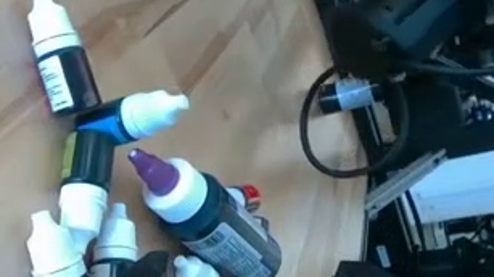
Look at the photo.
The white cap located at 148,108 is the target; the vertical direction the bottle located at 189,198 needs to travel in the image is up.
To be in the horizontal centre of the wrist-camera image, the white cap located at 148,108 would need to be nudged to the right.
